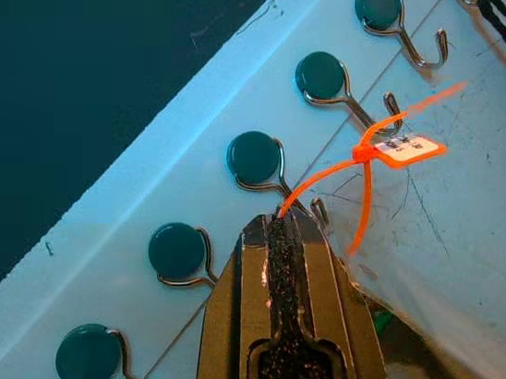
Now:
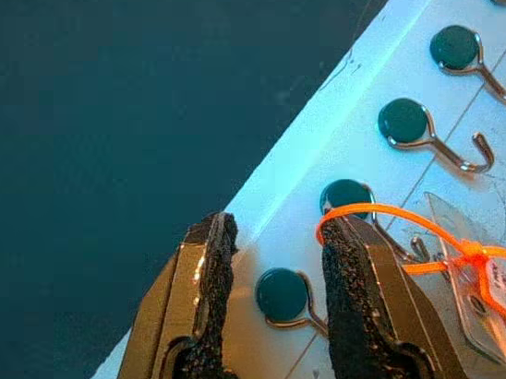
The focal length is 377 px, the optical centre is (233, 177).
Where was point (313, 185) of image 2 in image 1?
[220, 135]
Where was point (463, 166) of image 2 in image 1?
[374, 128]
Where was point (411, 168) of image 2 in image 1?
[324, 126]
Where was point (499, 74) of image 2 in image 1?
[416, 40]
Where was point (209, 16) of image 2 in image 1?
out of view
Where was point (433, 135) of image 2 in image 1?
[348, 93]
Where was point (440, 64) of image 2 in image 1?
[363, 21]
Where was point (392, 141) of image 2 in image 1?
[308, 96]
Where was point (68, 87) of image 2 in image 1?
out of view
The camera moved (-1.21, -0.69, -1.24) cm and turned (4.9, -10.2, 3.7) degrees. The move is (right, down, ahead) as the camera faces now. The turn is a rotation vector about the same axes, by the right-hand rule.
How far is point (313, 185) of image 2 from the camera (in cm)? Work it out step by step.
In image 1: (220, 135)
Lens distortion: small
With the camera's turn undone = (220, 135) rotated by (-4.9, 10.2, -3.7) degrees = (286, 166)
Parallax in x = 286 − 313 = -27 px
Pixels from centre = 286 − 233 = 53 px
Depth = (focal length × move right − pixels from centre × move ahead) ÷ parallax = (377 × (-1.21) − 53 × (-1.24)) ÷ (-27) = (-456.17 − (-65.72)) ÷ (-27) = -390.45 ÷ (-27) = 14.5 cm
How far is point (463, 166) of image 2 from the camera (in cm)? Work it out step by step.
In image 1: (374, 128)
Lens distortion: small
With the camera's turn undone = (374, 128) rotated by (-4.9, 10.2, -3.7) degrees = (452, 146)
Parallax in y = 146 − 166 = -20 px
Pixels from centre = 146 − 177 = -31 px
Depth = (focal length × move down − pixels from centre × move ahead) ÷ parallax = (377 × (-0.69) − (-31) × (-1.24)) ÷ (-20) = (-260.13 − 38.44) ÷ (-20) = -298.57 ÷ (-20) = 14.9 cm
